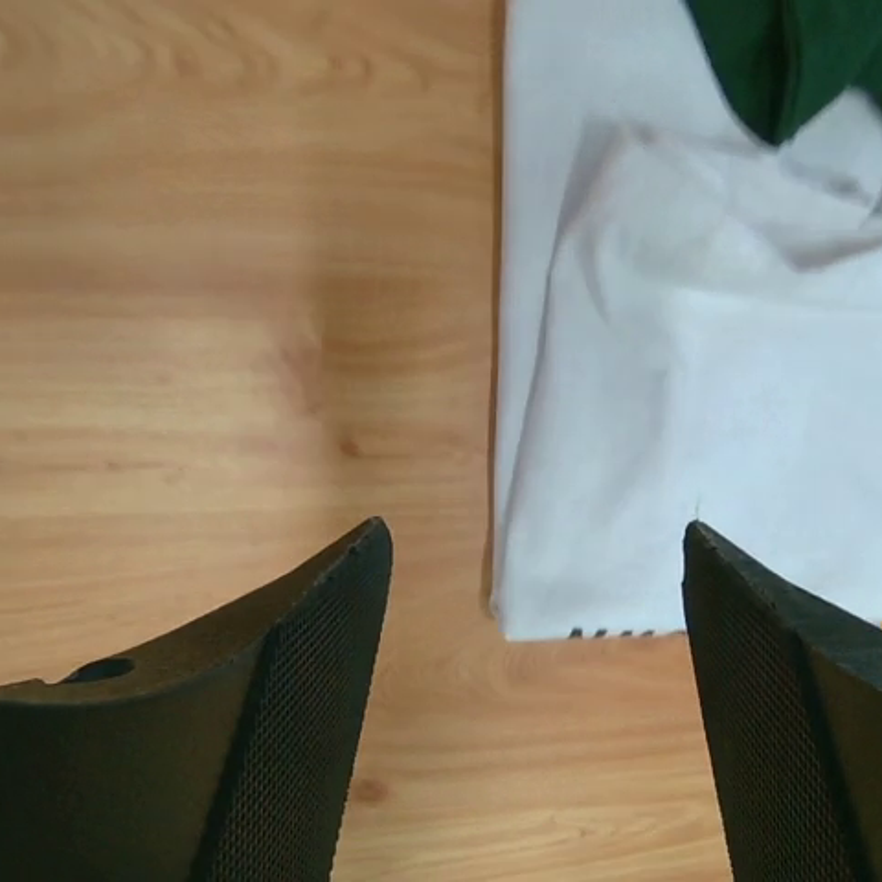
the white cloth at pixel <664, 359> forward distance from tips along the gripper's pointing direction: 125 millimetres
the white cloth at pixel <664, 359> L/R of the fingertips: Right
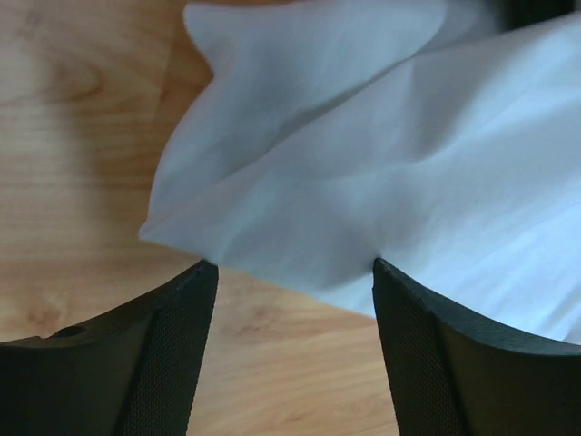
the white cloth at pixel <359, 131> forward distance from tips along the gripper's pointing direction: 25 millimetres
the white cloth L/R of the fingertips: Right
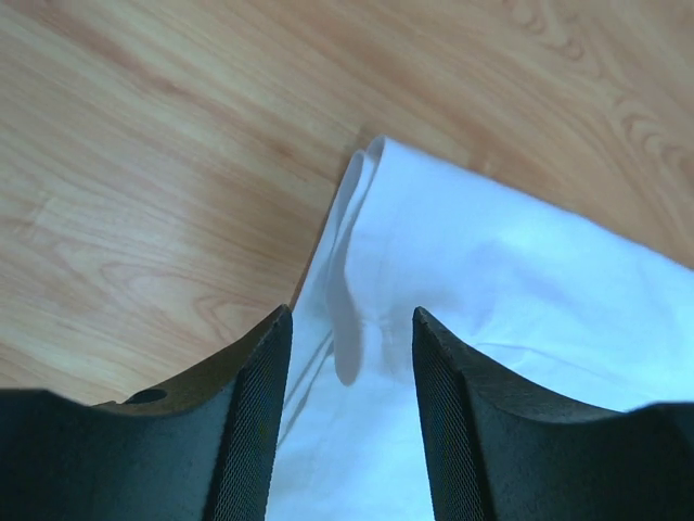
the white cloth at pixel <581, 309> forward distance from tips along the gripper's pointing direction: 68 millimetres
the white cloth L/R of the fingertips: Right
